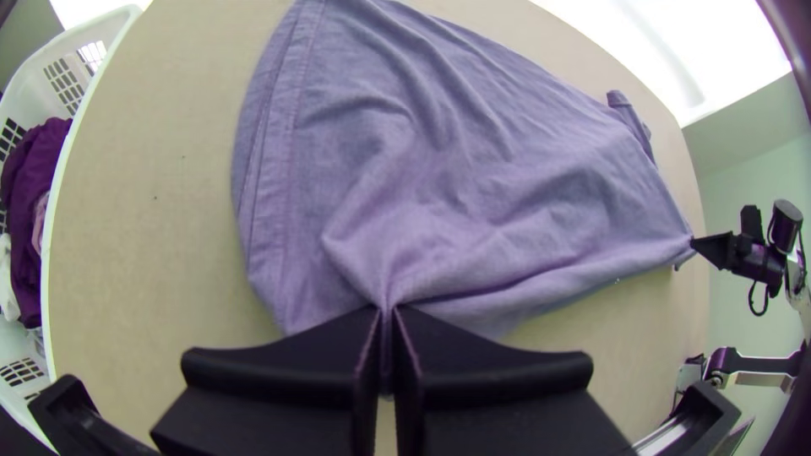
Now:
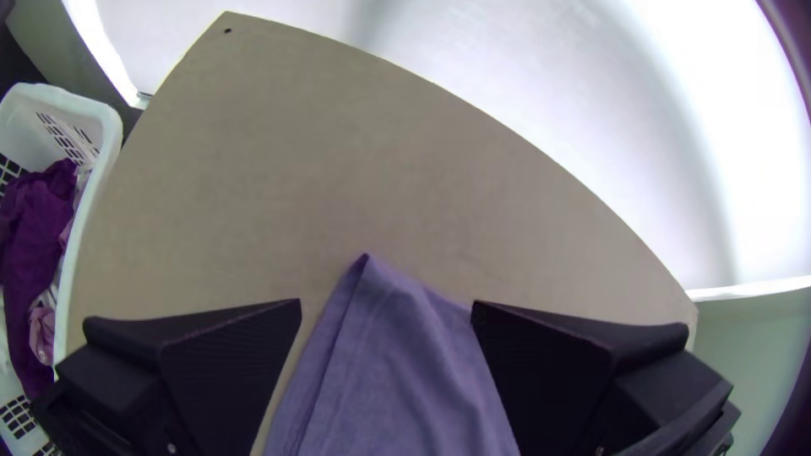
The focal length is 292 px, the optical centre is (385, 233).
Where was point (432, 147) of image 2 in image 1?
out of view
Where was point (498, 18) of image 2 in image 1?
out of view
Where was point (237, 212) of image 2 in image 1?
out of view
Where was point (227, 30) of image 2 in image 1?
out of view
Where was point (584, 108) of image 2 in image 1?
out of view
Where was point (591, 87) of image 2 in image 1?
out of view
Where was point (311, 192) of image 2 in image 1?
out of view
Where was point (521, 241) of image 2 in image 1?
out of view
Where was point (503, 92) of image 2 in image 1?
out of view
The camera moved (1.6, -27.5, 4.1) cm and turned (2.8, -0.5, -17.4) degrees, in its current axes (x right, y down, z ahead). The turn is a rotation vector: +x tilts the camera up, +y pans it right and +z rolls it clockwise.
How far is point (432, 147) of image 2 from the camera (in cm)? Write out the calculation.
Same point in image 1: out of view, so can't triangulate
Depth: about 22.2 cm
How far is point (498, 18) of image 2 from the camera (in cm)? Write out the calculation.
Same point in image 1: out of view, so can't triangulate
Depth: about 19.5 cm
